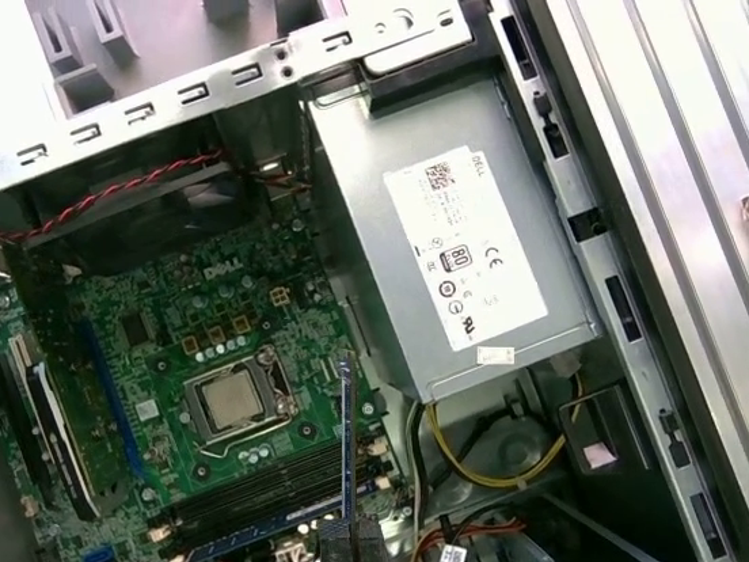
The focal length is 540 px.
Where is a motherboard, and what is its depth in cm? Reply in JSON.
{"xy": [162, 394], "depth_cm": 35.8}
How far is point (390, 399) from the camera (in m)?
0.369
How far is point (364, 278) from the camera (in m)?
0.253
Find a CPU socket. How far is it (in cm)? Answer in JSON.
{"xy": [240, 401], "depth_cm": 35.3}
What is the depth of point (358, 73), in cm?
21.7
